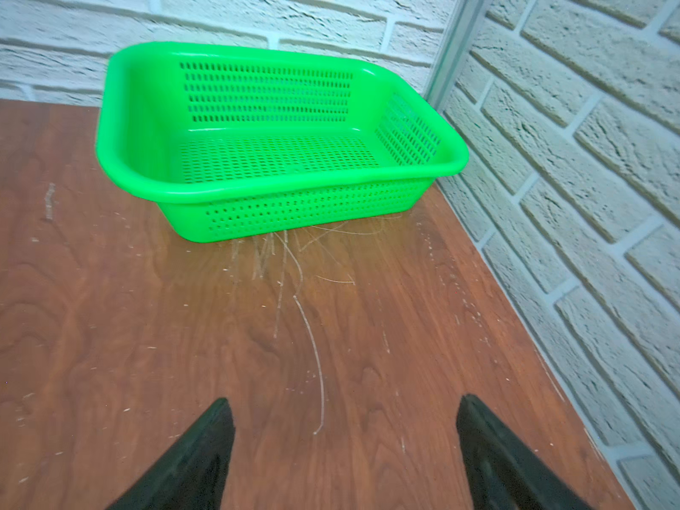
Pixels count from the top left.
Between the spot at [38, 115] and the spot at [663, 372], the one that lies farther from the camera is the spot at [38, 115].
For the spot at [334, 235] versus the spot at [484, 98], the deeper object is the spot at [484, 98].
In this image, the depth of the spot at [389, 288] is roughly 0.317 meters.
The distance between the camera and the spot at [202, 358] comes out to 0.238 meters.
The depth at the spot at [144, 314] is 0.250 meters.
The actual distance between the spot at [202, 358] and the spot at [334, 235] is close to 0.182 meters.
